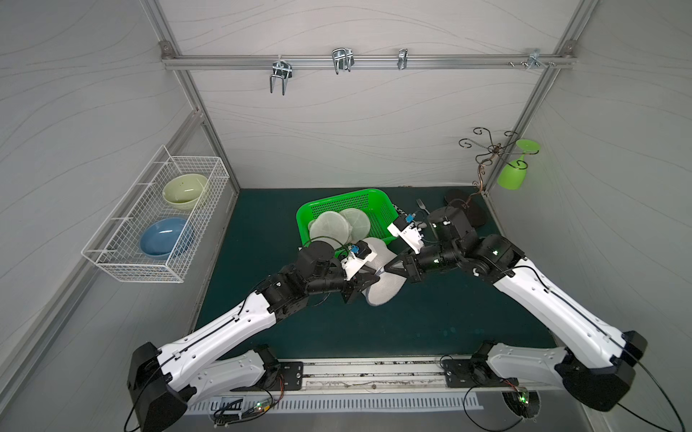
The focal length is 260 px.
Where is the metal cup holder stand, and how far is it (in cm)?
(497, 149), 91.7 cm
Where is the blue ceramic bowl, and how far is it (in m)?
(158, 239), 0.659 m
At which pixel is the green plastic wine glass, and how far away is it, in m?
(513, 175), 0.965 m
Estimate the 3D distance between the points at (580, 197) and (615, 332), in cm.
50.5
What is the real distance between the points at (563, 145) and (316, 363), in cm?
102.9
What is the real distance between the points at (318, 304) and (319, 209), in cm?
51.0
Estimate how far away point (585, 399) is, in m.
0.433
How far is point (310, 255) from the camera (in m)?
0.524
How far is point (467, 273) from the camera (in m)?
0.488
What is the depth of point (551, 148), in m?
0.888
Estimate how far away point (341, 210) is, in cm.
110.9
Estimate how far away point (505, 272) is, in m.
0.451
